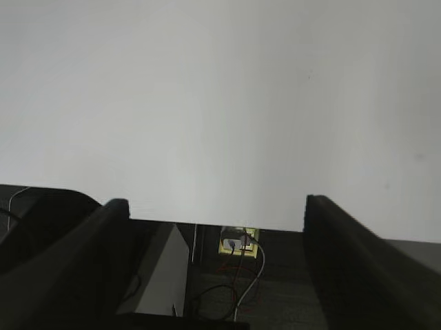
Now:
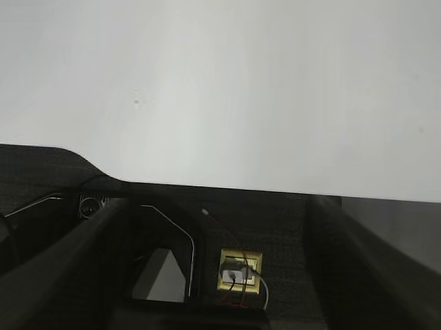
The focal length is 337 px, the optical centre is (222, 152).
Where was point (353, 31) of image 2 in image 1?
[329, 86]
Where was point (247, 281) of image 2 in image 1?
[245, 247]
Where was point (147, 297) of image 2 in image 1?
[153, 271]
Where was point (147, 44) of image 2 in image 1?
[139, 98]
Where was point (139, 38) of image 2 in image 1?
[132, 93]
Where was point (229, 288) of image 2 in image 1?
[229, 253]
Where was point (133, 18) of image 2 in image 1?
[125, 73]
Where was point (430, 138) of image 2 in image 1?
[393, 184]
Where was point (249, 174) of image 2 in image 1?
[231, 214]
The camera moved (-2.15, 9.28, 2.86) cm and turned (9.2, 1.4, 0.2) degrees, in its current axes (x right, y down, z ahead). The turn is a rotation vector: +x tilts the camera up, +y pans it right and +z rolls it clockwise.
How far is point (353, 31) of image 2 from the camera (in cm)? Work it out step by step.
In image 1: (329, 86)
Lens distortion: small
With the camera's turn undone = (329, 86) rotated by (-9.2, -1.4, -0.2) degrees = (318, 141)
Parallax in y = 141 - 31 = 110 px
Pixels from centre = 141 - 152 = -11 px
Depth = (focal length · move down - pixels from centre · move ahead) / parallax = (337 · 9.28 - (-11) · 2.86) / 110 = (3127.36 - (-31.46)) / 110 = 3158.82 / 110 = 28.7 cm
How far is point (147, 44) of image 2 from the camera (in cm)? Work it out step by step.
In image 1: (139, 98)
Lens distortion: small
With the camera's turn undone = (139, 98) rotated by (-9.2, -1.4, -0.2) degrees = (131, 153)
Parallax in y = 153 - 44 = 109 px
Pixels from centre = 153 - 152 = 1 px
Depth = (focal length · move down - pixels from centre · move ahead) / parallax = (337 · 9.28 - 1 · 2.86) / 109 = (3127.36 - 2.86) / 109 = 3124.5 / 109 = 28.7 cm
